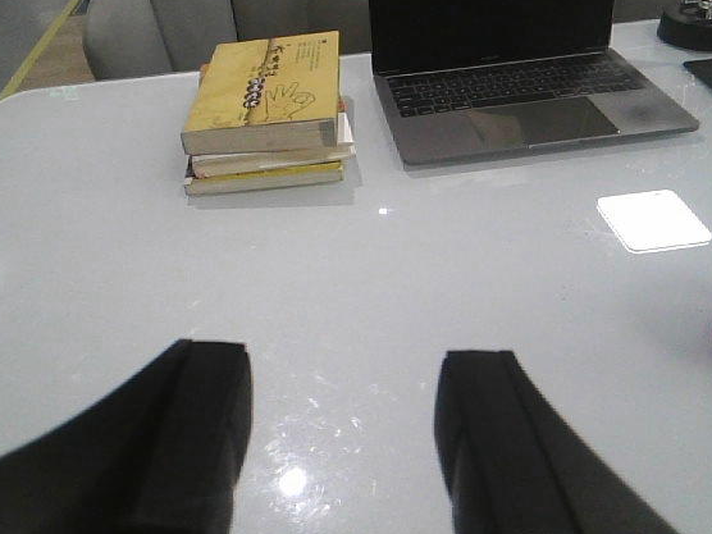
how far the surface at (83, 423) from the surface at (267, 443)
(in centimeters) 32.7cm
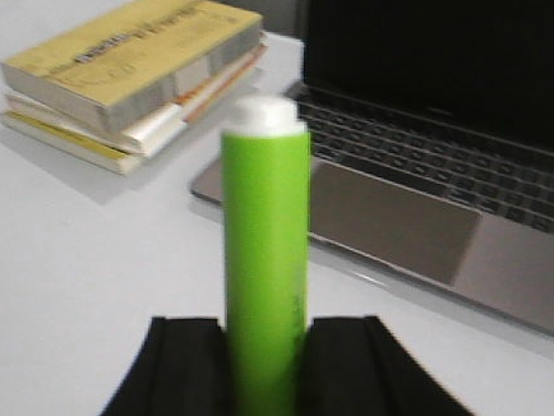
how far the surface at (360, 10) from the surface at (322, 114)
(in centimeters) 10.3cm
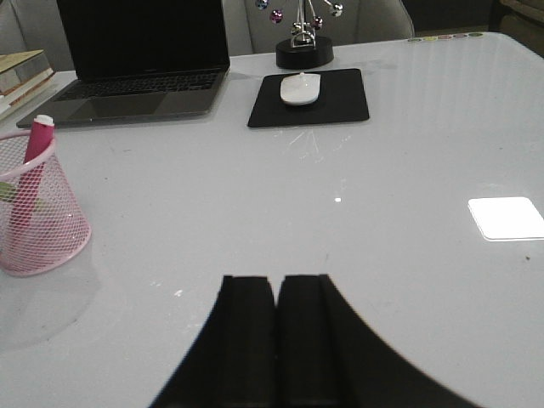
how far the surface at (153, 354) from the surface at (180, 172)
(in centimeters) 24.4cm
